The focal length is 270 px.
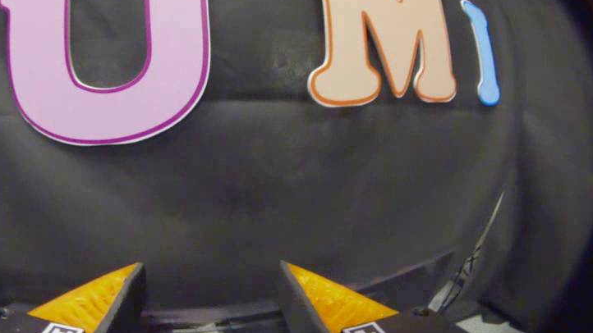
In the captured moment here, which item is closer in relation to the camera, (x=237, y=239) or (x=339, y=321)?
(x=339, y=321)

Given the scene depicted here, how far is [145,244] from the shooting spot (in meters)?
0.307

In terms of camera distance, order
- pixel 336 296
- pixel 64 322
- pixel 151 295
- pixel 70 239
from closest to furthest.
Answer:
1. pixel 64 322
2. pixel 336 296
3. pixel 70 239
4. pixel 151 295

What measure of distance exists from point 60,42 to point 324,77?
310 millimetres

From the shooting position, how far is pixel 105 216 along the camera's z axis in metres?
0.278

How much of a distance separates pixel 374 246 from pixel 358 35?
37.3 centimetres

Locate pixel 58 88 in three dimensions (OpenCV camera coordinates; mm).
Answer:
(-262, -107, 205)

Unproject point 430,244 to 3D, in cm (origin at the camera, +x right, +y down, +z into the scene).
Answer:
(31.7, 19.4, 53.1)

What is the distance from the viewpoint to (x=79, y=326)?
57 millimetres

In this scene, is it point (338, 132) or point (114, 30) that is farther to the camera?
point (338, 132)

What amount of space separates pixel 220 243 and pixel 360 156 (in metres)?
0.232

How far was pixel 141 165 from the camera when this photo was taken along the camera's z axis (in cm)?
27.3

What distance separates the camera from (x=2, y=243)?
0.714ft

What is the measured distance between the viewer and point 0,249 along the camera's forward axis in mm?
217

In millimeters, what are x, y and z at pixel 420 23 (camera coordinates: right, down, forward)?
(209, -238, 322)

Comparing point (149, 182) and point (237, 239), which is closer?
point (149, 182)

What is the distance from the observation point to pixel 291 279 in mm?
134

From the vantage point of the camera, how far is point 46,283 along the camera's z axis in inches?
10.59

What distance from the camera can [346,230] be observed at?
404mm

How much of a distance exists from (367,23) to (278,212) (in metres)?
0.300

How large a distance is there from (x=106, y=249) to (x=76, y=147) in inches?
6.89

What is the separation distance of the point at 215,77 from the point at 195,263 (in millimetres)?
286

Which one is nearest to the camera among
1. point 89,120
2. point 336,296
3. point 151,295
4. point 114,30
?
point 336,296
